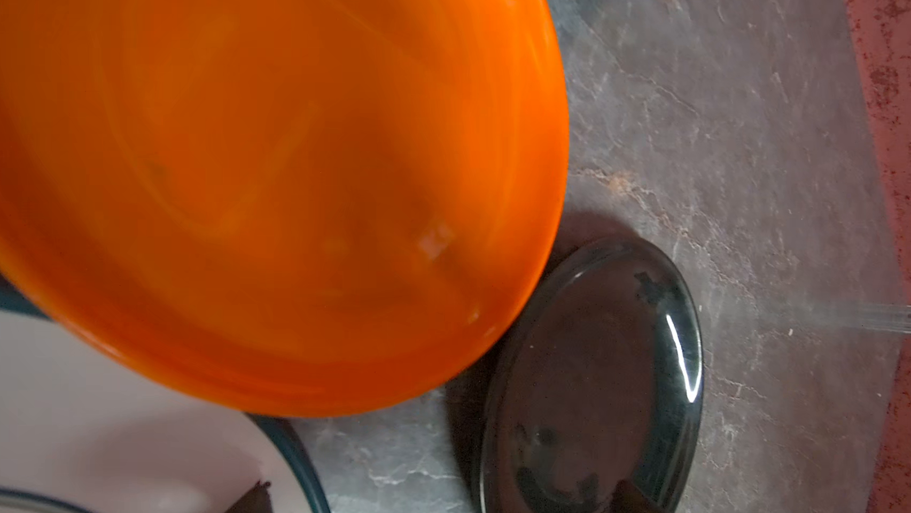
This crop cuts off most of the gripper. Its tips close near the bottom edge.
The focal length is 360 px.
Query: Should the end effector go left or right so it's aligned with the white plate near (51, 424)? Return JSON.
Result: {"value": "left"}
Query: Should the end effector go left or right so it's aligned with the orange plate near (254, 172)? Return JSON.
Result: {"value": "left"}
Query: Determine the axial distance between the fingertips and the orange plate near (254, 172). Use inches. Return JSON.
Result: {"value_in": 1.2}
